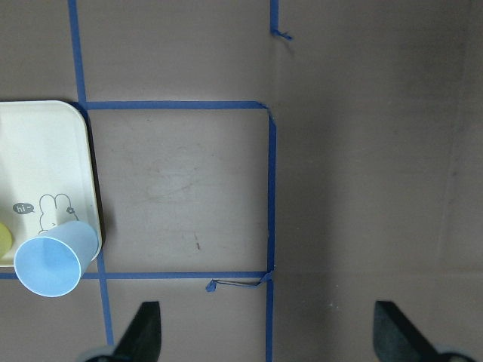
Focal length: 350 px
Should you shift left or right to be lined up with the tray at column 47, row 186? Answer: With the gripper as reference, the tray at column 47, row 186 sits to the left.
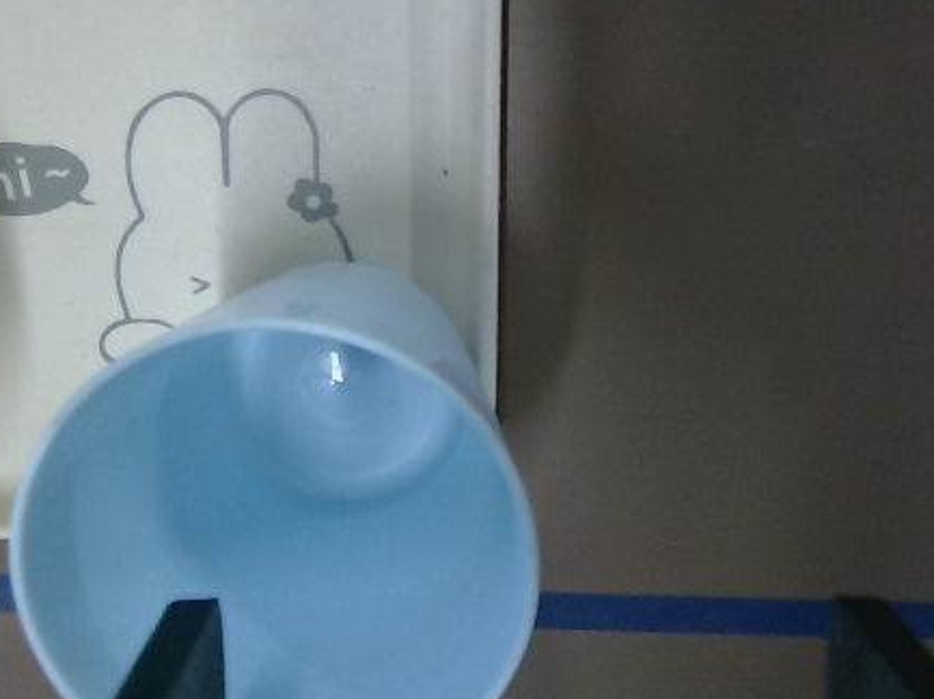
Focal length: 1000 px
Should you shift left or right to be lined up with the tray at column 134, row 18? Answer: With the gripper as reference, the tray at column 134, row 18 sits to the left.
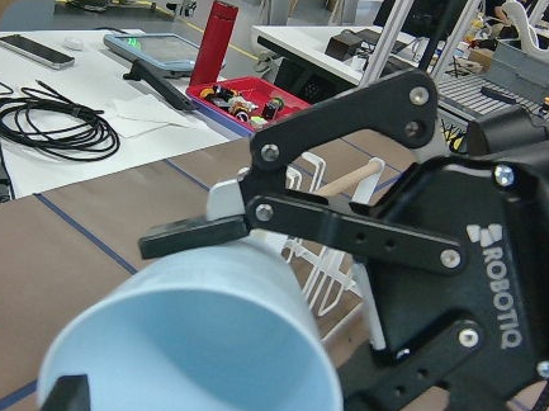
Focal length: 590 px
Should you shift left or right to be lined up with the cup at column 214, row 382? Answer: With the gripper as reference, the cup at column 214, row 382 sits to the left.
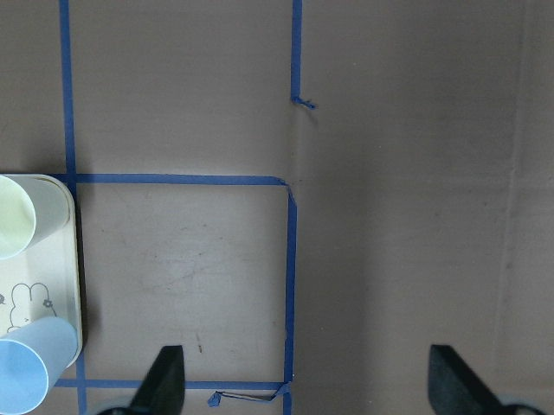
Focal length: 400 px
Should you shift left or right to be lined up with the cup at column 33, row 201? Answer: With the gripper as reference, the cup at column 33, row 201 sits to the left.
